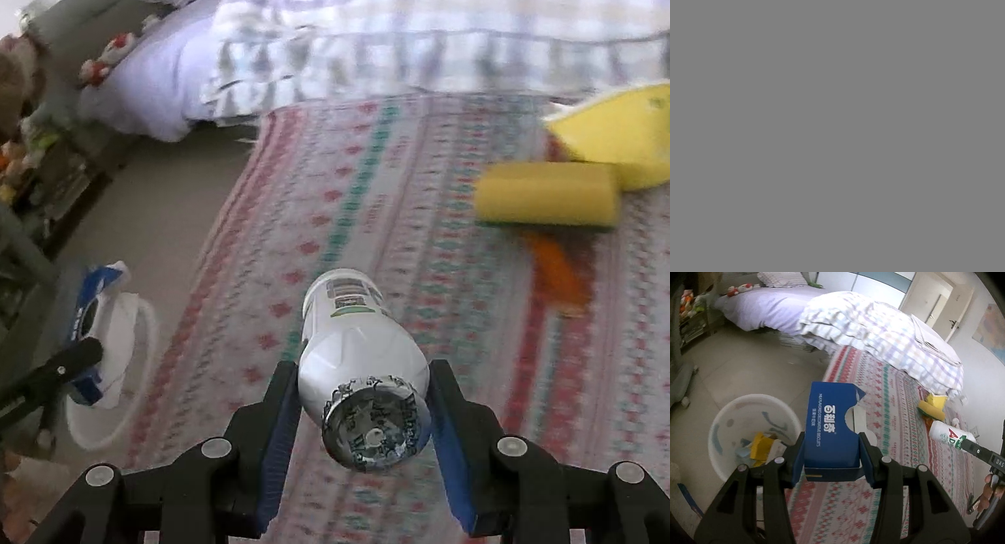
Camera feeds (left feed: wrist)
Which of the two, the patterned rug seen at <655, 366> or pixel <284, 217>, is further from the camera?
It's pixel <284, 217>.
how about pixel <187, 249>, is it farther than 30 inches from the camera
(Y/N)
Y
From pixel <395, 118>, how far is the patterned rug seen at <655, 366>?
Somewhere around 12.3 inches.
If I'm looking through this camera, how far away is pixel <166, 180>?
Close to 49.6 inches.
